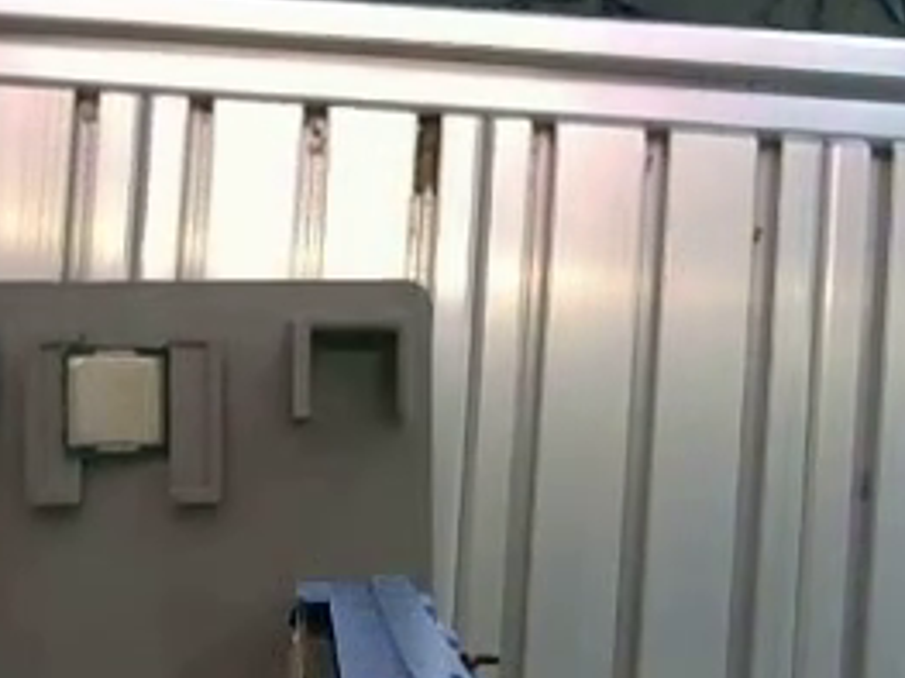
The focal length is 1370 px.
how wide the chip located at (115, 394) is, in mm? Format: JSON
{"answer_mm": 34}
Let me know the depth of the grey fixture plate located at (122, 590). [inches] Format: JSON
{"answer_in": 18.2}
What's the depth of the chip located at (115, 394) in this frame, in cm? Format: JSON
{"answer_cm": 45.6}
